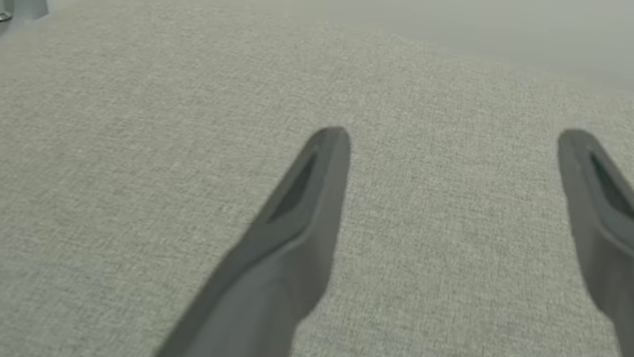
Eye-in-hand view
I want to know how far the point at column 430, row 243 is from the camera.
The distance between the camera and the point at column 430, row 243 comes out to 27.0 cm.
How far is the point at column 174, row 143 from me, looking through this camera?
From where the picture was taken, the point at column 174, row 143 is about 32.2 cm away.
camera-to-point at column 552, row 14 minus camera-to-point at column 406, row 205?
The point at column 552, row 14 is more remote from the camera than the point at column 406, row 205 by 38.1 cm.
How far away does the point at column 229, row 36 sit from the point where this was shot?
In this image, the depth of the point at column 229, row 36 is roughly 43.2 cm.
